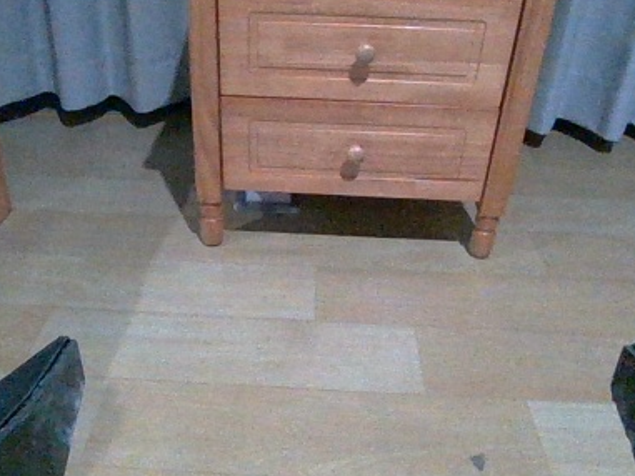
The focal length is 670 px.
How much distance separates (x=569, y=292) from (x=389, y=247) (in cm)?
27.2

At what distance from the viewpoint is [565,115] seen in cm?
134.6

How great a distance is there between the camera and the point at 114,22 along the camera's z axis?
119.1 cm

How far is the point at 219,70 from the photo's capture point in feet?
2.827

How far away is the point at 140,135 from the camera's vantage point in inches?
53.76

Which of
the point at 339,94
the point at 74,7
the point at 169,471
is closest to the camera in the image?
the point at 169,471

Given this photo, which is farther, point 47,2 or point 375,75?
point 47,2

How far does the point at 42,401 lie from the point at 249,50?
0.809m

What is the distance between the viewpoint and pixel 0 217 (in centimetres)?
103.6

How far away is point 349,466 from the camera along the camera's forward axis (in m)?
0.703

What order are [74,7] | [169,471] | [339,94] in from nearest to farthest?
[169,471]
[339,94]
[74,7]

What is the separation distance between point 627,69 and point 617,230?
329 mm

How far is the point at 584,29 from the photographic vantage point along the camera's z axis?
1223 mm

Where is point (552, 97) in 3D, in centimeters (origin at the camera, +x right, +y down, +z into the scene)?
(45.0, -27.0, 129.0)

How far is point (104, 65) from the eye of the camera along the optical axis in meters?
1.243

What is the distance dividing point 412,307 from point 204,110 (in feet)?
1.291

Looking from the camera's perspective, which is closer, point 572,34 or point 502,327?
point 502,327

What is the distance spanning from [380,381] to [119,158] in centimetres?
73.1

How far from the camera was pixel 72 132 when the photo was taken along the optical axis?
4.491ft

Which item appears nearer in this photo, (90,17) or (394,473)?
(394,473)

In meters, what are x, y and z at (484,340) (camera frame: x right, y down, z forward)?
(0.218, 0.134, 0.885)

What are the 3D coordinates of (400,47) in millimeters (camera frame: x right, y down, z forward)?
(105, -243, 847)

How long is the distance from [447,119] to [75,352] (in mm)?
839
